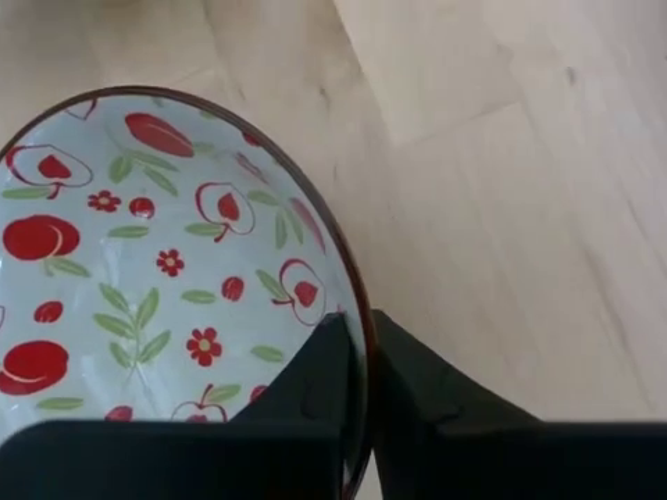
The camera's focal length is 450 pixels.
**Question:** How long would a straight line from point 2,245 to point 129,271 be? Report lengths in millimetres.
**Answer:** roughly 40 mm

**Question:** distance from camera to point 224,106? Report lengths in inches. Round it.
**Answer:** roughly 6 in

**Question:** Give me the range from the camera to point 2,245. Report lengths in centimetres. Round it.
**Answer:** roughly 14 cm

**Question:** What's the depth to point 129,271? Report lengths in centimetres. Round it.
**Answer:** roughly 14 cm

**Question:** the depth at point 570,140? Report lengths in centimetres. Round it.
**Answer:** roughly 16 cm

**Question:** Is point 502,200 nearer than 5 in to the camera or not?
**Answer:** no

